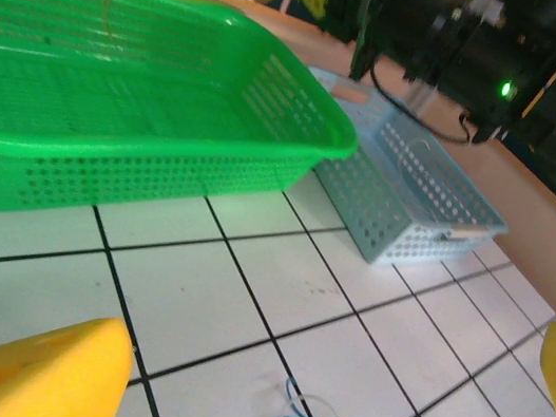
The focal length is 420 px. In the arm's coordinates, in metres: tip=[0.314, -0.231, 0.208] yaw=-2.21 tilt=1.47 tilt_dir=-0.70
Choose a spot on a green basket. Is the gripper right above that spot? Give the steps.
Green basket: pixel (135, 92)
Spot straight below the gripper: below the picture
Gap right in the picture ≈ -0.141 m
Gap up in the picture ≈ 0.371 m
Picture right, in the arm's axes = (cos(yaw), sin(yaw)) = (cos(-2.21), sin(-2.21)) = (-0.597, -0.803)
Picture up, in the arm's axes = (-sin(yaw), cos(yaw)) = (0.803, -0.597)
Move = gap right × picture right + gap up × picture up = -0.141 × (-0.597, -0.803) + 0.371 × (0.803, -0.597) = (0.382, -0.108) m
Target = tip + move = (0.314, -0.231) + (0.382, -0.108) = (0.696, -0.339) m
Length of the move = √(0.382² + (-0.108)²) = 0.397 m
Lined up (within 0.02 m)? 0.397 ≥ 0.02, so no
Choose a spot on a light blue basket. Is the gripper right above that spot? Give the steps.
Light blue basket: pixel (377, 197)
Spot straight below the gripper: below the picture
Gap right in the picture ≈ 0.132 m
Gap up in the picture ≈ 0.314 m
Picture right, in the arm's axes = (cos(yaw), sin(yaw)) = (cos(-2.21), sin(-2.21)) = (-0.597, -0.803)
Picture up, in the arm's axes = (-sin(yaw), cos(yaw)) = (0.803, -0.597)
Move = gap right × picture right + gap up × picture up = 0.132 × (-0.597, -0.803) + 0.314 × (0.803, -0.597) = (0.173, -0.293) m
Target = tip + move = (0.314, -0.231) + (0.173, -0.293) = (0.487, -0.524) m
Length of the move = √(0.173² + (-0.293)²) = 0.340 m
Lined up (within 0.02 m)? 0.340 ≥ 0.02, so no
